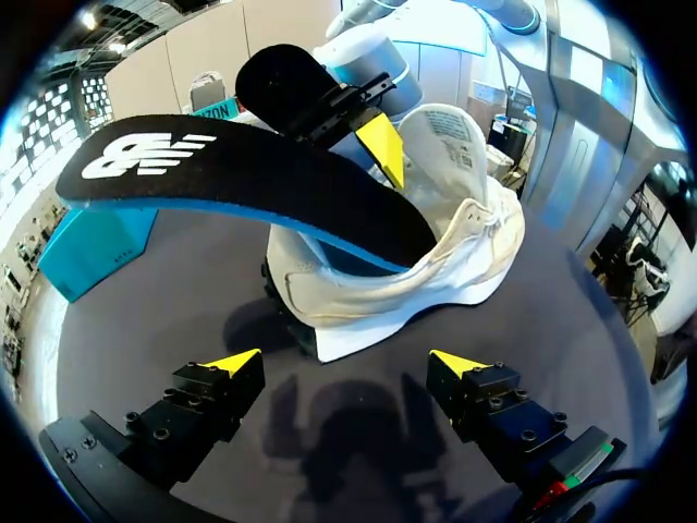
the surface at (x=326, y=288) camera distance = 135 millimetres
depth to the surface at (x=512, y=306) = 195 millimetres
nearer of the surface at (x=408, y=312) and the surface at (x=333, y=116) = the surface at (x=333, y=116)
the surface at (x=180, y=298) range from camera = 225 millimetres
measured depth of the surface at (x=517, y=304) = 195 millimetres
